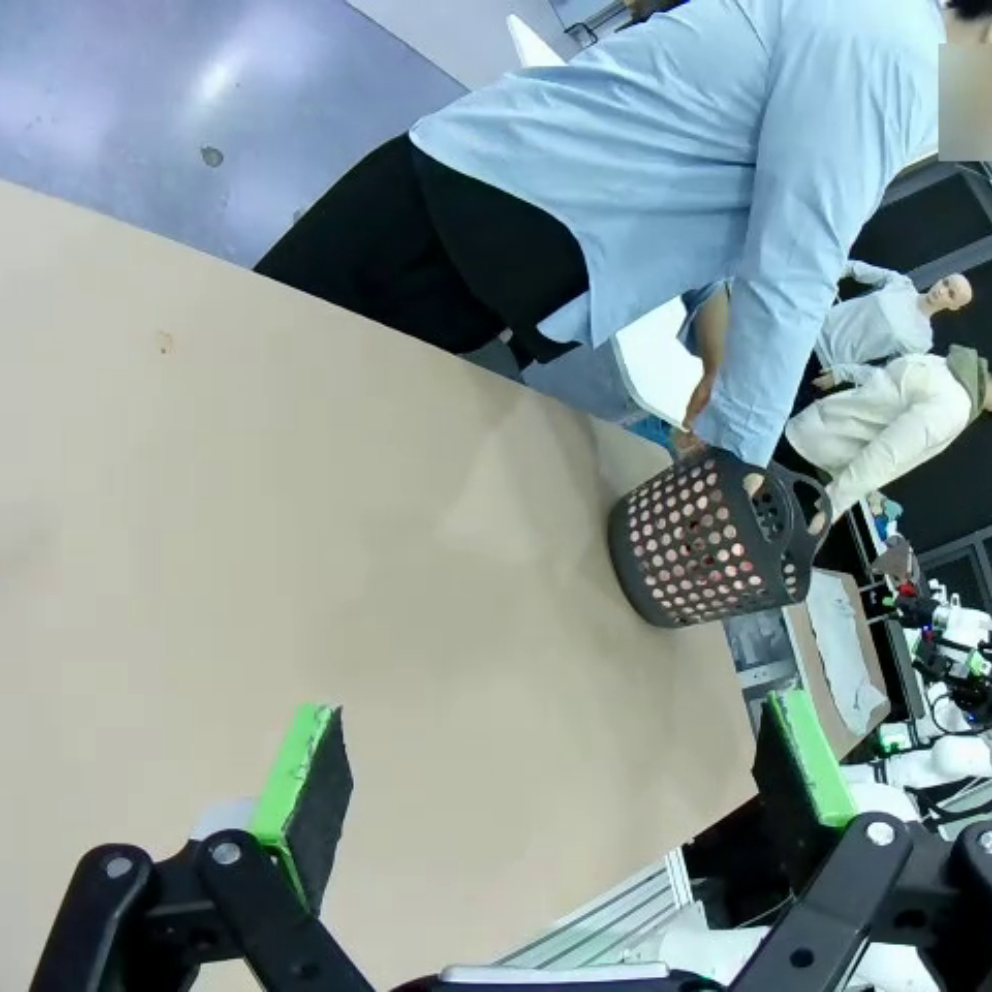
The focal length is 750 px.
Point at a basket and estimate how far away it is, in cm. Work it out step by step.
Position in the image: (703, 548)
Edges: (704, 451), (737, 615)
Span in pixels = sqrt((737 - 704)^2 + (615 - 451)^2) = 167 px
True span: about 20.5 cm
Distance = focal length * true span / span in pixels = 750 * 20.5 / 167 = 92.1 cm
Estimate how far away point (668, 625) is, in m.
0.971
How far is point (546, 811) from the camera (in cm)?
66.4
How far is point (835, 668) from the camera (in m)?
2.169
